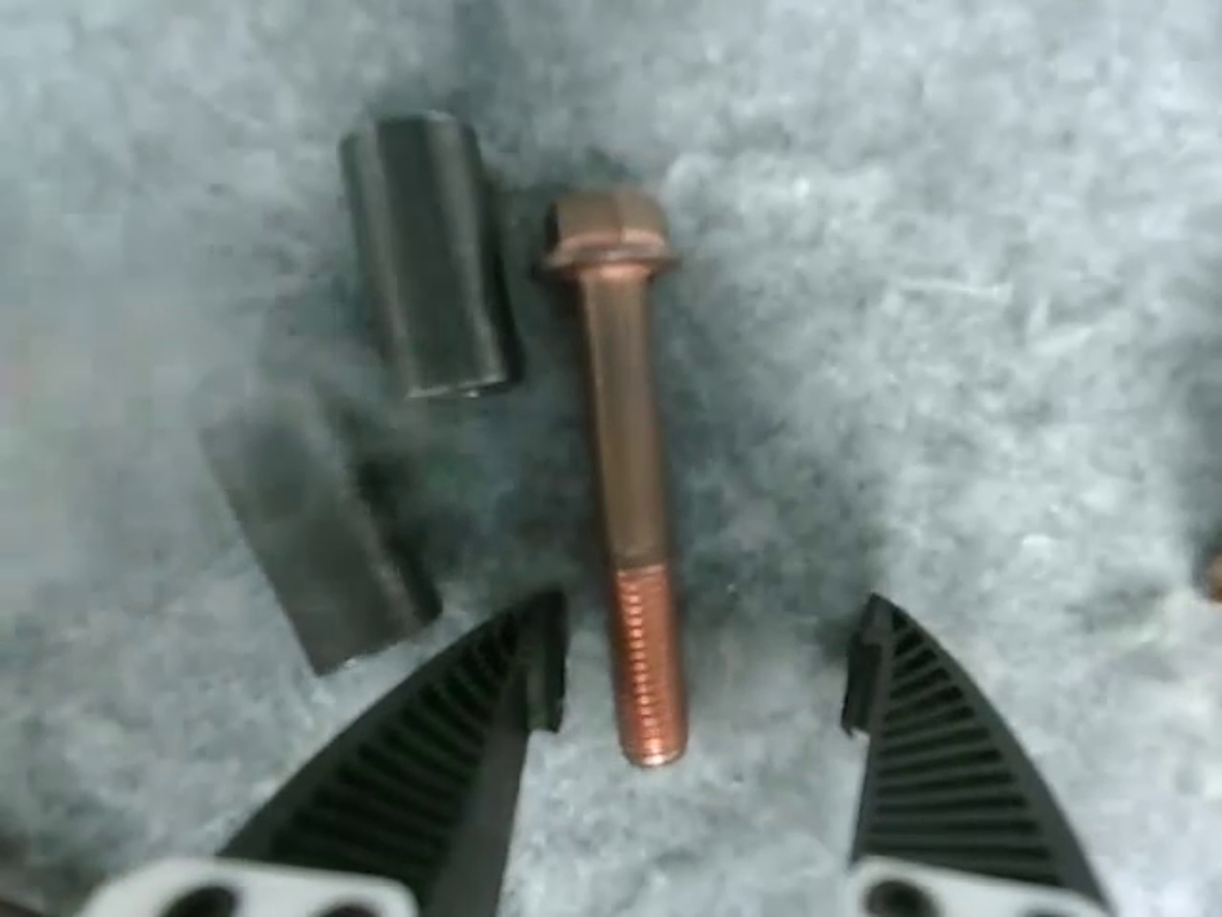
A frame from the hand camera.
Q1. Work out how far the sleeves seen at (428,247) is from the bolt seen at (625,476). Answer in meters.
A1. Approximately 0.037 m.

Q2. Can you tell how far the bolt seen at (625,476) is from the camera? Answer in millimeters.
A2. 110 mm.

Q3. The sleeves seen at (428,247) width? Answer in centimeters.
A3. About 1.8 cm, judging by the image.

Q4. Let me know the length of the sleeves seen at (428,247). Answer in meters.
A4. Approximately 0.034 m.

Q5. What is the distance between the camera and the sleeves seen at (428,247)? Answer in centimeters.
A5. Close to 10.5 cm.

